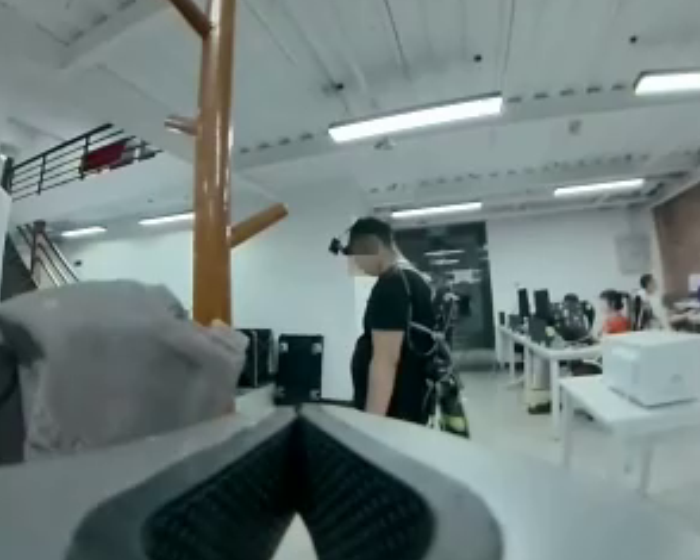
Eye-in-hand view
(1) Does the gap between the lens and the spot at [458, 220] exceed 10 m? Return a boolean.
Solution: false
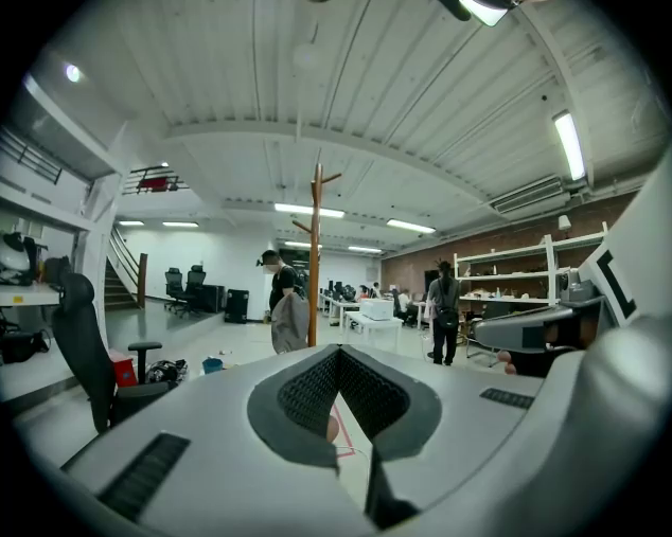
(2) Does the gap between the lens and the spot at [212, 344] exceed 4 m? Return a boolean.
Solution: false
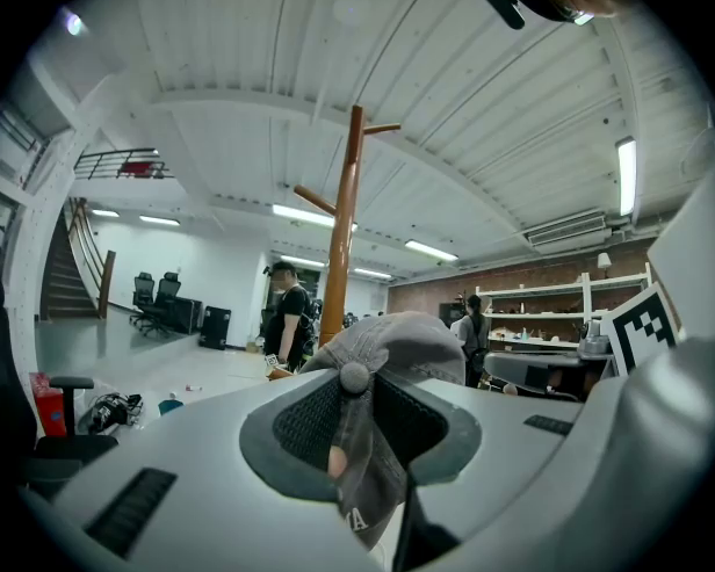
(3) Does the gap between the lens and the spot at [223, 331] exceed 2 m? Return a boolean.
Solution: true
